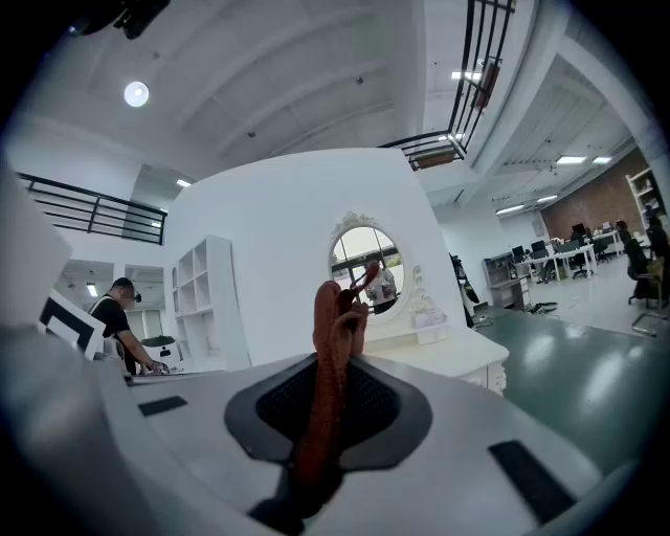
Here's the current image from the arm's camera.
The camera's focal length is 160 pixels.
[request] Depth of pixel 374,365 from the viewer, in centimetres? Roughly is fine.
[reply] It's roughly 8 centimetres from the lens.
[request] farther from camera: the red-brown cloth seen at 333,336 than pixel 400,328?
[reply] No.
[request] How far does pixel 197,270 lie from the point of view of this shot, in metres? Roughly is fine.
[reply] Somewhere near 1.20 metres.
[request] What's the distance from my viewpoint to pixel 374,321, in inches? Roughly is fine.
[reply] Roughly 35 inches.
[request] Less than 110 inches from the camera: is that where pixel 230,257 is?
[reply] Yes.
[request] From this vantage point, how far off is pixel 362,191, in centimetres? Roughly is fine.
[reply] Roughly 99 centimetres.
